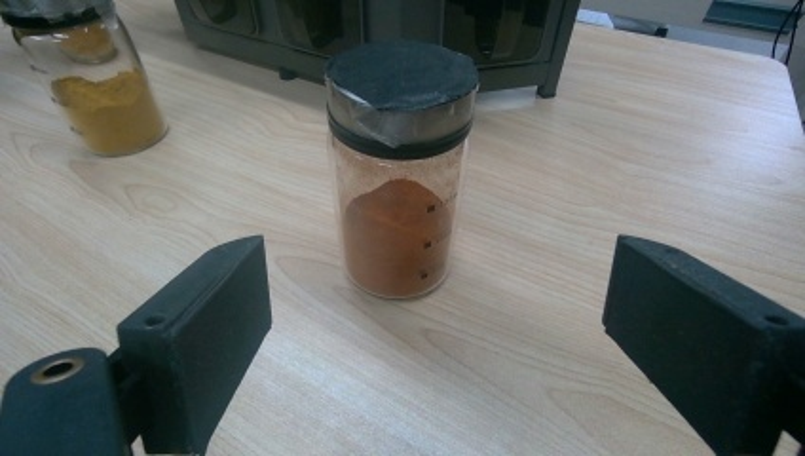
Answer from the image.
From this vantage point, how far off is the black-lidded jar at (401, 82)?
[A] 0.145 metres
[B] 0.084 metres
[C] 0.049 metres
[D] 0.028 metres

A

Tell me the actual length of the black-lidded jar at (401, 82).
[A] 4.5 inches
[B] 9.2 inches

A

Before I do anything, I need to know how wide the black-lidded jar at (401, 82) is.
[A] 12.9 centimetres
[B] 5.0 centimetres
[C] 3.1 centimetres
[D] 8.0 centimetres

B

